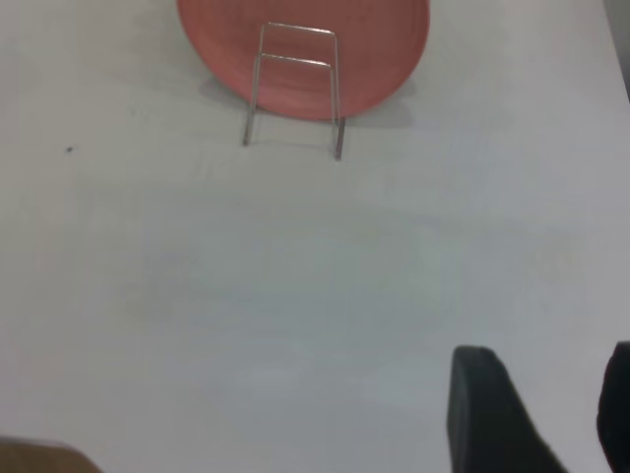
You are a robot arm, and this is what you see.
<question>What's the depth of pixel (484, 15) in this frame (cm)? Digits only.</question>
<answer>64.3</answer>
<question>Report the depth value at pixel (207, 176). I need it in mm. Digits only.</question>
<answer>520</answer>
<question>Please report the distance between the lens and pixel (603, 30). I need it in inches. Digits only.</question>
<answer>25.1</answer>
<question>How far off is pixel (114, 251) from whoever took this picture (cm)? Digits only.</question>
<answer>47.7</answer>
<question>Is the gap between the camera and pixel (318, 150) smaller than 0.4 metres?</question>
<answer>no</answer>
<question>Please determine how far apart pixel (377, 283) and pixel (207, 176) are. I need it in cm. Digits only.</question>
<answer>17.5</answer>
